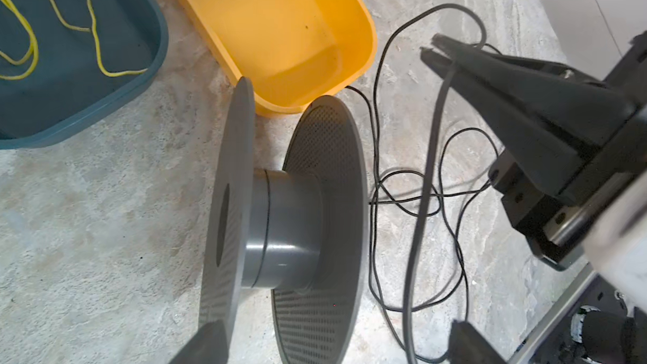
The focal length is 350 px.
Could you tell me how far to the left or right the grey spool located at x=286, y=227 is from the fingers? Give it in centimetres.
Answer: 3.1 cm left.
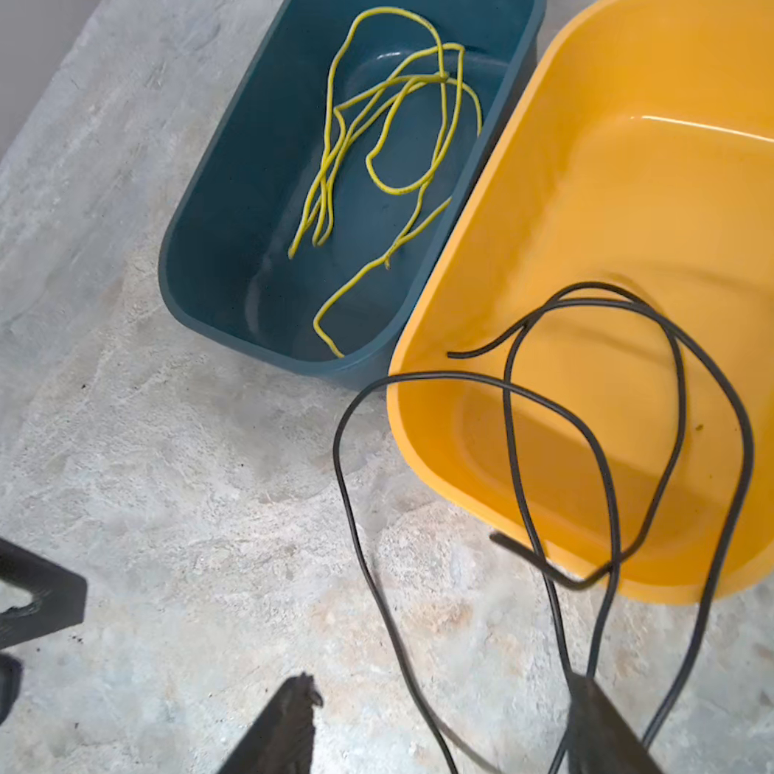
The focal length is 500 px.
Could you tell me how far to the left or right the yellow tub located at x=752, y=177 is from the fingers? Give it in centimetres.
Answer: 16.6 cm right.
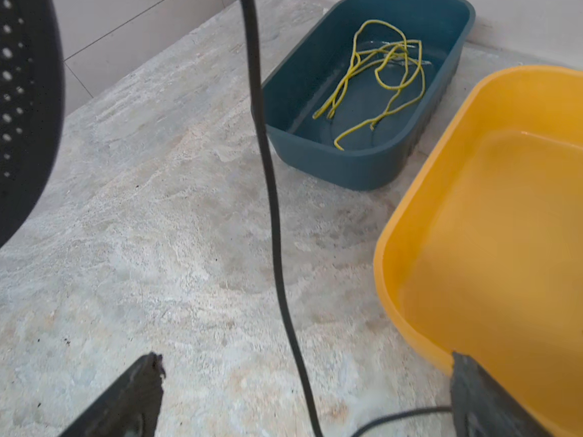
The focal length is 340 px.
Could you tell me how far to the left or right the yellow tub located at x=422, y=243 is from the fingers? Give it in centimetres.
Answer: 10.1 cm right.
